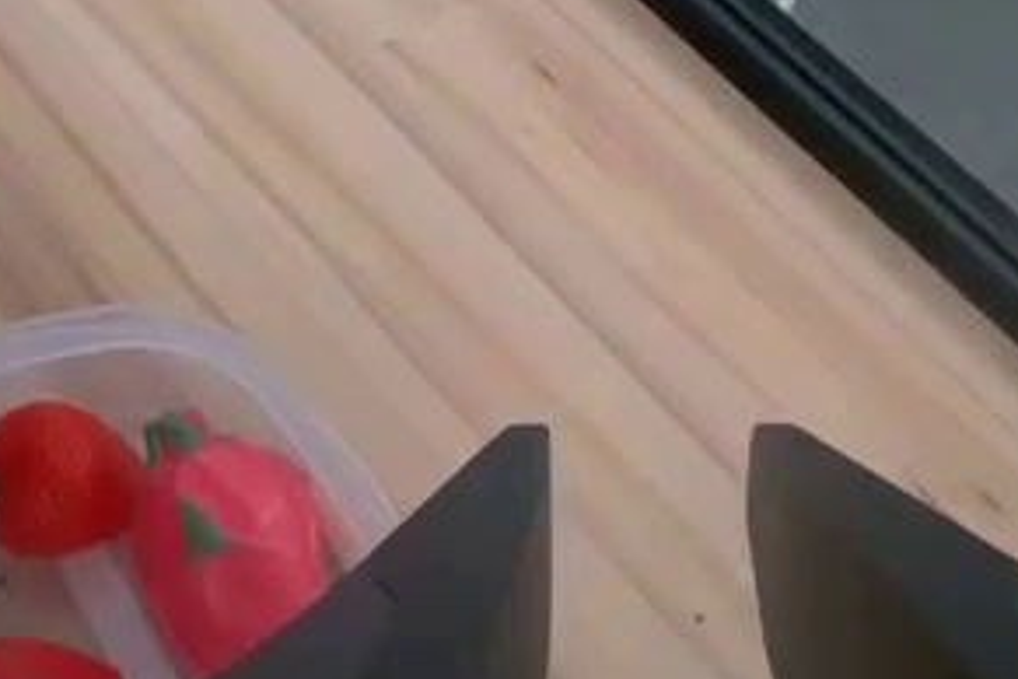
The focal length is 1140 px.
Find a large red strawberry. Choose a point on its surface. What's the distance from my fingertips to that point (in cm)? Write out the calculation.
Where the fingertips would meet: at (669, 459), depth ≈ 10.9 cm
Large red strawberry: at (229, 523), depth ≈ 26.6 cm
Ahead = object depth − fingertip depth = 26.6 − 10.9 = 15.7 cm
Right of the fingertips ≈ -8.8 cm
Down from the fingertips ≈ 4.2 cm
Straight-line distance = √(ahead² + right² + down²) = √(15.7² + (-8.8)² + 4.2²) = 18.5 cm
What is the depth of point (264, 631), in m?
0.259
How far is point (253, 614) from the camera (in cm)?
25.9
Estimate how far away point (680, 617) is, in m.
0.336
